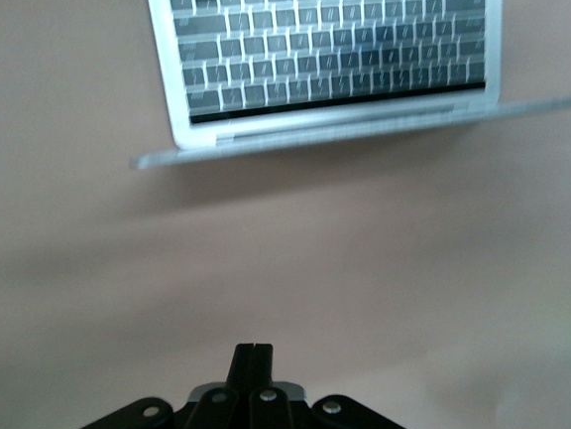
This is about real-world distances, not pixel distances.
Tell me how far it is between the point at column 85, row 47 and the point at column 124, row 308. 22.1 centimeters
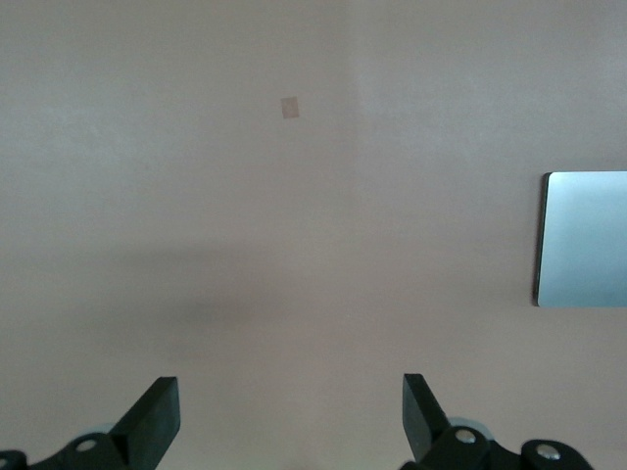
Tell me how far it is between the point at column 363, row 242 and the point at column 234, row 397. 33.7 centimeters
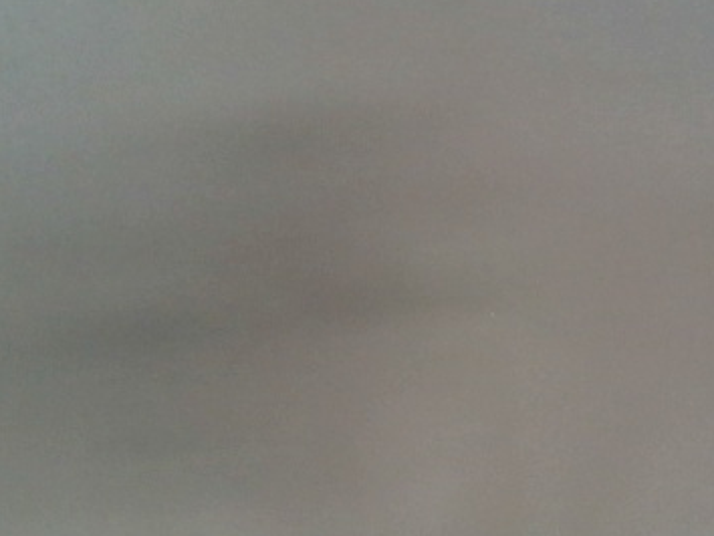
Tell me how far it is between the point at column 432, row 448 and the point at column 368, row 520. 9.2 centimeters
